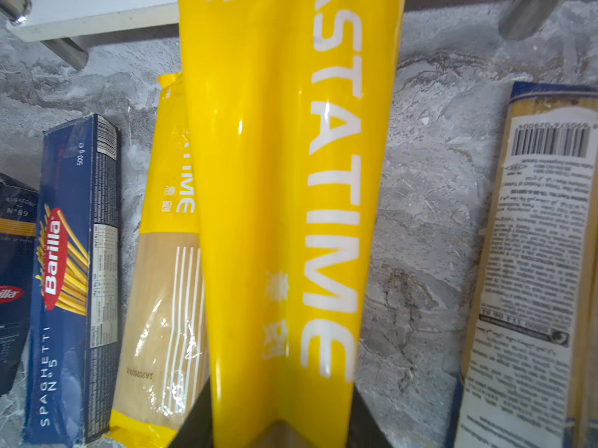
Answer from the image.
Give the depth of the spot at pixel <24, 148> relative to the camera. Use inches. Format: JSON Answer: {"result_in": 11.2}
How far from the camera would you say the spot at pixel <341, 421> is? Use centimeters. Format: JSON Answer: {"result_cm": 6.3}
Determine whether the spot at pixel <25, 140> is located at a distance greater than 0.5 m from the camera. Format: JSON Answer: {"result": false}
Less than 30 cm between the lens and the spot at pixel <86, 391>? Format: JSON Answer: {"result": true}
